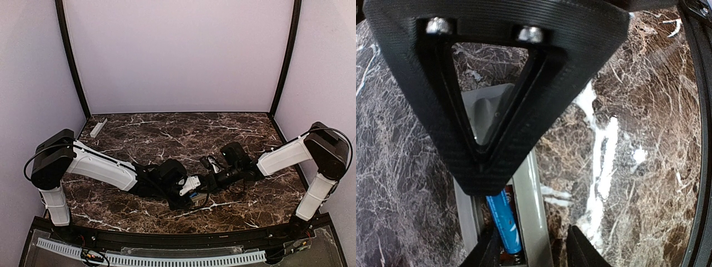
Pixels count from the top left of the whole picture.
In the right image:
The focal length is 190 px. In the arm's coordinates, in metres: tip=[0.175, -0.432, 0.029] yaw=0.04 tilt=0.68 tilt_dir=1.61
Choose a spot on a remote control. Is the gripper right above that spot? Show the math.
Remote control: pixel (532, 195)
Going straight down, the gripper lands at: (534, 235)
Offset right in the picture ~ 0.000 m
Offset up in the picture ~ 0.023 m
Picture right, in the arm's axes = (cos(yaw), sin(yaw)) = (cos(0.04), sin(0.04)) = (0.999, 0.040)
Picture up, in the arm's axes = (-sin(yaw), cos(yaw)) = (-0.040, 0.999)
Move = offset right * picture right + offset up * picture up = 0.000 * (0.999, 0.040) + 0.023 * (-0.040, 0.999) = (-0.001, 0.023) m
New position = tip + move = (0.175, -0.432) + (-0.001, 0.023) = (0.174, -0.409) m
Length of the move = sqrt((-0.001)**2 + 0.023**2) = 0.023 m
Lined up (within 0.02 m)? 0.023 >= 0.02, so no
